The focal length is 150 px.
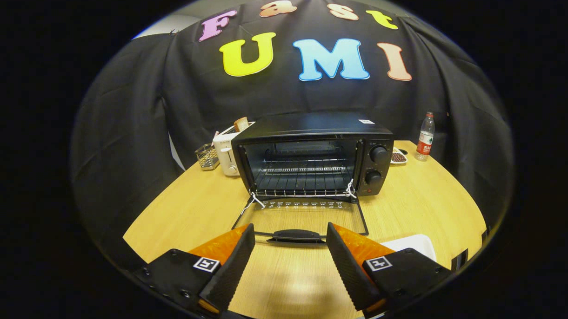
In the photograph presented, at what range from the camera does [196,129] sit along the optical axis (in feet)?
2.695

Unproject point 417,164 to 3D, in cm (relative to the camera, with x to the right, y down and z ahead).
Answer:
(50.1, 1.1, 40.9)

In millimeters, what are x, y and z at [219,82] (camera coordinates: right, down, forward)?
(-359, -485, 683)

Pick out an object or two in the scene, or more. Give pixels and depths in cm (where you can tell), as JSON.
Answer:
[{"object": "small wire basket", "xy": [207, 156]}, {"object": "wire rack", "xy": [303, 179]}, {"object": "round pale-wood tabletop", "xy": [429, 203]}, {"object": "clear plastic bottle", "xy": [425, 137]}, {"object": "dark handle", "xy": [296, 235], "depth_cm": 22.4}, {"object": "white pop-up toaster", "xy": [226, 154], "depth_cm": 46.5}]

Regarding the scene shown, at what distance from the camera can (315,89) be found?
25.71 inches

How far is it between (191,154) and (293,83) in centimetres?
77.5

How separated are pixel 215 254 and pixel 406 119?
96.8 centimetres

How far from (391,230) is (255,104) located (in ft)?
2.615

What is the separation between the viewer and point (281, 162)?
0.476m

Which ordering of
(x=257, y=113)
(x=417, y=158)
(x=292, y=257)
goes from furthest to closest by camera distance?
(x=257, y=113), (x=417, y=158), (x=292, y=257)

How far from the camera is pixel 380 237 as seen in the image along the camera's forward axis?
0.724 ft

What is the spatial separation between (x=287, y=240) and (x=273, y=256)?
45mm

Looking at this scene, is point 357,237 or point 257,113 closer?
point 357,237

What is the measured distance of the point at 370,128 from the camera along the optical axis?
0.270 meters

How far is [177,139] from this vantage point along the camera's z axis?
32.18 inches

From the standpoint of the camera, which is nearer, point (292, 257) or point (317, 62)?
point (292, 257)

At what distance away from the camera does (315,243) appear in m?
0.233

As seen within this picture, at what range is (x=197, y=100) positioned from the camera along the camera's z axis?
2.414 feet
